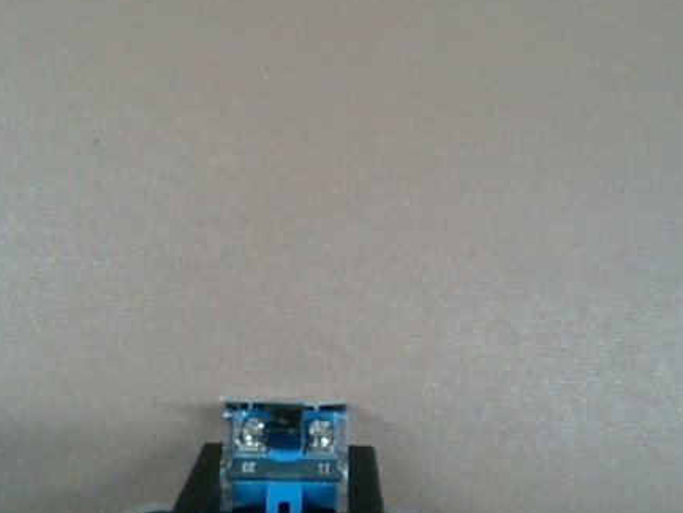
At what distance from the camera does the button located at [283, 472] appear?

0.138 m

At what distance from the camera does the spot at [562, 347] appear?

0.184 m

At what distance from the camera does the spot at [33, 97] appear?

0.191 m

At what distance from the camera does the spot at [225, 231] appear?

0.185 m

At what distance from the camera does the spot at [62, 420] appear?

0.168 m

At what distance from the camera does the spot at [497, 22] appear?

0.210 m

